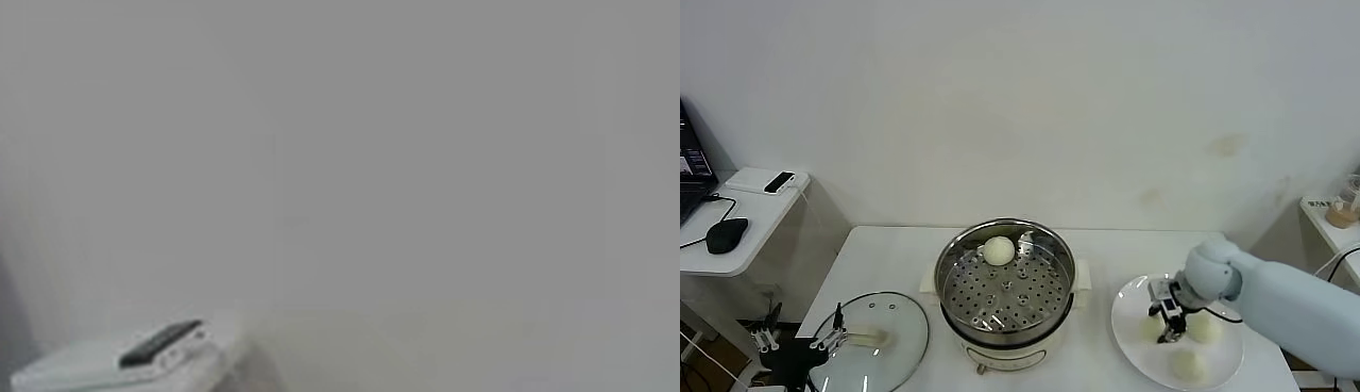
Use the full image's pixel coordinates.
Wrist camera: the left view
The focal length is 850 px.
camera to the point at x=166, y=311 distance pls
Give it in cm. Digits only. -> 75.0
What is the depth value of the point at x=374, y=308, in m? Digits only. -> 0.697
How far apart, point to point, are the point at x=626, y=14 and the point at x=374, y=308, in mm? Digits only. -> 295
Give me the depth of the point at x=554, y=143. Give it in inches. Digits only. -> 25.2
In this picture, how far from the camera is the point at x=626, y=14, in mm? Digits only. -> 612
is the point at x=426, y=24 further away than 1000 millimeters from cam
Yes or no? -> No.
